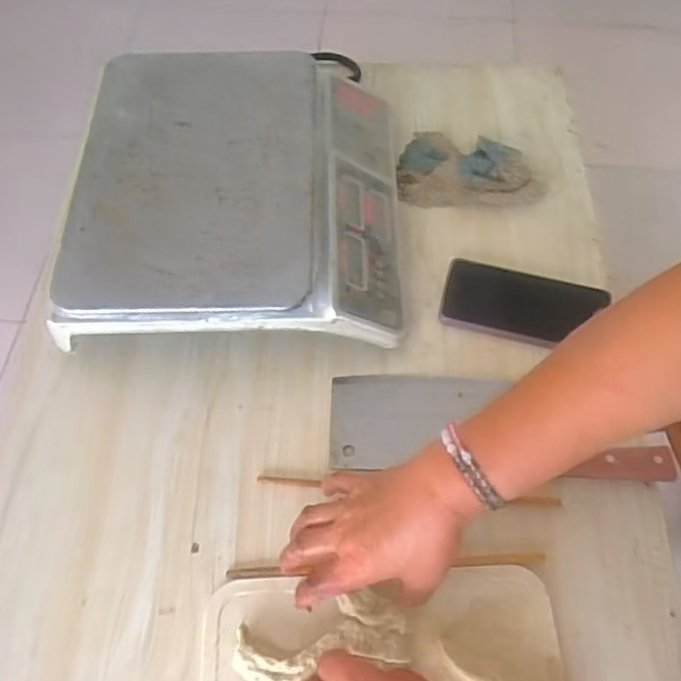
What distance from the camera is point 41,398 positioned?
576 millimetres

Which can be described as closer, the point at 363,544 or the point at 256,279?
the point at 363,544

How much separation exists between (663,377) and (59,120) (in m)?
1.814

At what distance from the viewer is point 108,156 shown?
1.924 feet

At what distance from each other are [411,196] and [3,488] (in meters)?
0.498

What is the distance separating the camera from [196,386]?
0.583 m

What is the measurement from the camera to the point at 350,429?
22.27 inches

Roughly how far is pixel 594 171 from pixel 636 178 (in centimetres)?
11.0

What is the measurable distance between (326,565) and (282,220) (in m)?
0.295

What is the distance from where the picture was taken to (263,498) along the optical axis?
1.772ft

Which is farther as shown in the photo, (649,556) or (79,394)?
(79,394)

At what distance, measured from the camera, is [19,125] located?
5.446 feet

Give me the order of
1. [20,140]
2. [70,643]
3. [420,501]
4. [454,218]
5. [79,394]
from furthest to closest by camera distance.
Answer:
[20,140] → [454,218] → [79,394] → [70,643] → [420,501]

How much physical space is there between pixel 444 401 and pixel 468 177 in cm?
25.8

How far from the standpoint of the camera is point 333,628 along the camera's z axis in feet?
1.586

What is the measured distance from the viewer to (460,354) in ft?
1.969

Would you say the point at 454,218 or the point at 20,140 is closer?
the point at 454,218

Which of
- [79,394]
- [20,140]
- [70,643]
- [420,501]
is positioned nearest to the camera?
[420,501]

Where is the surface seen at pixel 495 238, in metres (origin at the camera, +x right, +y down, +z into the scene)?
(0.165, -0.108, 0.659)

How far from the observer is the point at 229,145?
0.600m

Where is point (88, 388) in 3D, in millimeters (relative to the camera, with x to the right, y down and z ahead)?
(-233, 44, 574)

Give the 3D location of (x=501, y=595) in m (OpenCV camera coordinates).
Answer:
(0.129, 0.205, 0.499)

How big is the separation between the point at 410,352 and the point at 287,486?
173 millimetres
